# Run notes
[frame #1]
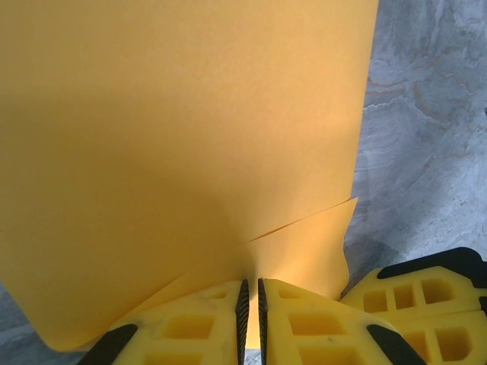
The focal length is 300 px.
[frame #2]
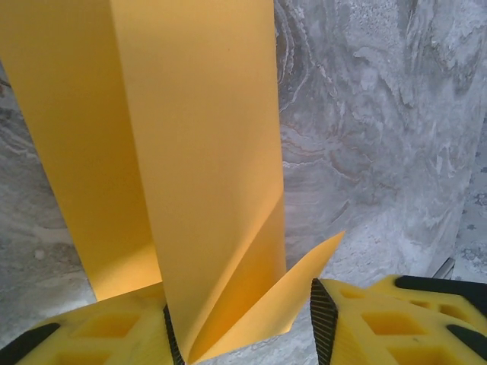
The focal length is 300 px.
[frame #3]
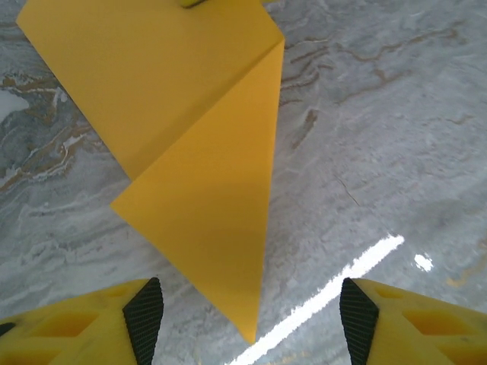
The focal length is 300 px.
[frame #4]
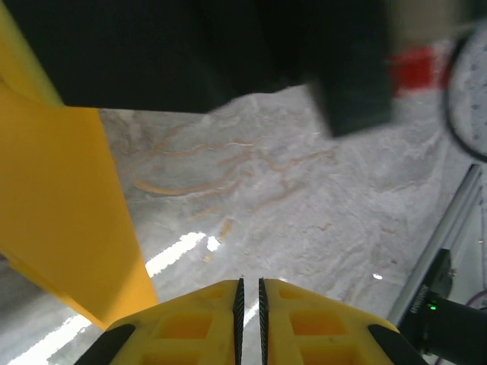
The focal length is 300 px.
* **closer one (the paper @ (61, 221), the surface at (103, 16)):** the surface at (103, 16)
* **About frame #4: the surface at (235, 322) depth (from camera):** 7 cm
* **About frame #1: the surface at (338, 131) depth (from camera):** 10 cm
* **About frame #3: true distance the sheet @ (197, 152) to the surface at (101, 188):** 6 cm
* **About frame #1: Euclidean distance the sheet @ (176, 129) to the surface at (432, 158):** 14 cm
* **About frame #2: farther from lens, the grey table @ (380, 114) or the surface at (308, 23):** the grey table @ (380, 114)
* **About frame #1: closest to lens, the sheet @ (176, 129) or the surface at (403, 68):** the sheet @ (176, 129)
